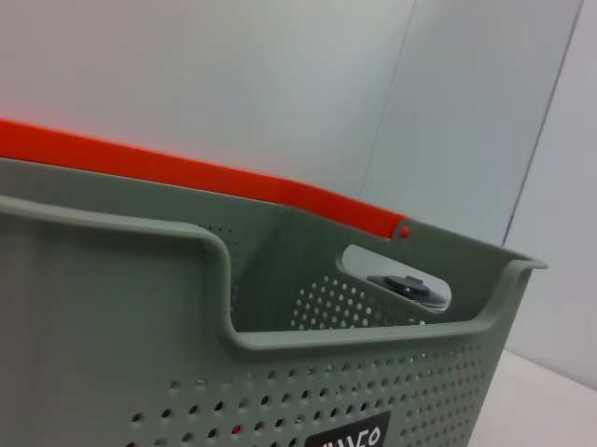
1. Which is farther away in this picture, the surface at (170, 260) or the surface at (449, 57)?
surface at (449, 57)
2. How far away does the surface at (500, 286) sit from the point where this was shot in centimetres? Just the number.
31.4
3. Give me the range from the camera to the surface at (551, 223). In centimetres, please. Just the number.
84.9
